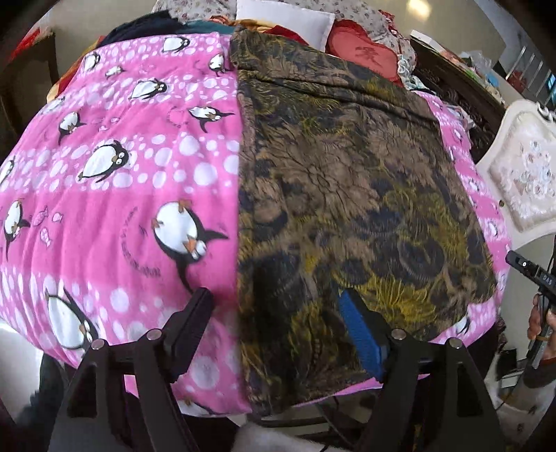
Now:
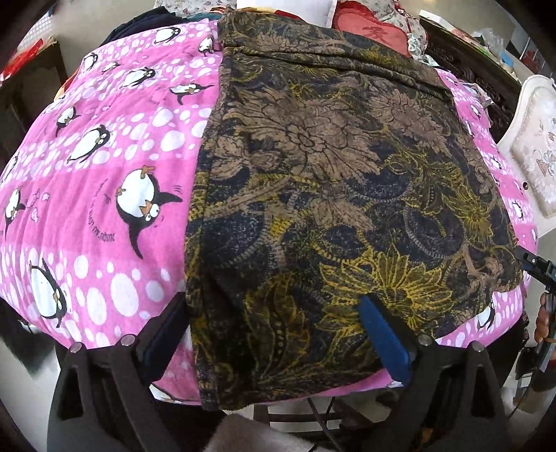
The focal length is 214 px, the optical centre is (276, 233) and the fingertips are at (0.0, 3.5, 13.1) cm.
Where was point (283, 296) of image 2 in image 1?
[316, 318]
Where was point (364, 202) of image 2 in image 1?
[367, 237]
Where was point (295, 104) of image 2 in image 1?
[308, 140]
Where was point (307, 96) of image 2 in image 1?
[316, 130]
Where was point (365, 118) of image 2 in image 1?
[365, 154]
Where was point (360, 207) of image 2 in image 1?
[364, 240]
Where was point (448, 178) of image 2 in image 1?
[433, 209]
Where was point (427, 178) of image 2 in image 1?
[416, 212]
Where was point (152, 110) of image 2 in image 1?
[173, 133]
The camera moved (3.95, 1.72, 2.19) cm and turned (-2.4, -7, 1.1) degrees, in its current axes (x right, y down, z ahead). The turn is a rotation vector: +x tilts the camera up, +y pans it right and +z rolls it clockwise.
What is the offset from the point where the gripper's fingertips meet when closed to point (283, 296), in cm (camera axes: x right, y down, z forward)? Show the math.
Same point in image 1: (316, 318)
Lens distortion: small
Corrected for the turn = (316, 318) rotated by (2.4, 7, -1.1) degrees = (345, 309)
Parallax in x = 345 - 283 = 62 px
Pixels from centre = 345 - 276 = 69 px
Depth = (focal length * move right - pixels from centre * move ahead) / parallax = (214 * 3.95 - 69 * 2.19) / 62 = (845.3 - 151.11) / 62 = 694.19 / 62 = 11.2 cm
Right of the camera = (x - centre x) * depth / focal length = (283 - 276) * 11.2 / 214 = 0.4 cm
Down from the camera = (y - centre y) * depth / focal length = (296 - 233) * 11.2 / 214 = 3.3 cm
Offset = (right, down, depth) - fingertips = (0.4, 3.3, 11.2) - (0.0, 3.5, 13.1) = (0.4, -0.2, -1.9) cm
Between the fingers? yes
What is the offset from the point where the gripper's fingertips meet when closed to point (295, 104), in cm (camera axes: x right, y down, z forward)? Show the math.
Same point in image 1: (308, 140)
Lens distortion: noticeable, but triangulation still works here
Corrected for the turn = (308, 140) rotated by (2.4, 7, -1.1) degrees = (334, 126)
Parallax in x = 334 - 295 = 39 px
Pixels from centre = 334 - 276 = 58 px
Depth = (focal length * move right - pixels from centre * move ahead) / parallax = (214 * 3.95 - 58 * 2.19) / 39 = (845.3 - 127.02) / 39 = 718.28 / 39 = 18.4 cm
Right of the camera: about 1.9 cm
Down from the camera: about -12.7 cm
Offset = (right, down, depth) - fingertips = (1.9, -12.7, 18.4) - (0.0, 3.5, 13.1) = (1.9, -16.2, 5.3) cm
Between the fingers? no
